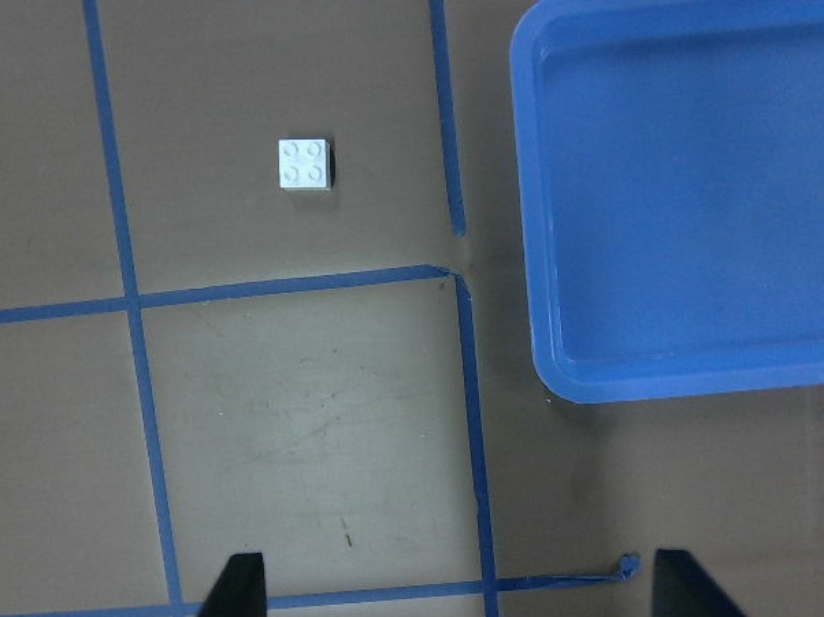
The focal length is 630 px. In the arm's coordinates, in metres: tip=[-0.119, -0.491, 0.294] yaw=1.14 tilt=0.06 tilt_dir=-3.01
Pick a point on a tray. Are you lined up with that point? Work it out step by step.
Tray: at (680, 126)
Going straight down, the gripper lands at: (445, 382)
Offset right in the image ≈ 0.164 m
Offset up in the image ≈ 0.175 m
Image right, in the arm's axes = (cos(yaw), sin(yaw)) = (cos(1.14), sin(1.14)) = (0.418, 0.909)
Image up, in the arm's axes = (-sin(yaw), cos(yaw)) = (-0.909, 0.418)
Move = offset right · image right + offset up · image up = 0.164 · (0.418, 0.909) + 0.175 · (-0.909, 0.418) = (-0.091, 0.222) m
Goal = tip + move = (-0.119, -0.491) + (-0.091, 0.222) = (-0.210, -0.269) m
Distance to move = √((-0.091)² + 0.222²) = 0.240 m
Lined up (within 0.02 m)? 0.240 ≥ 0.02, so no
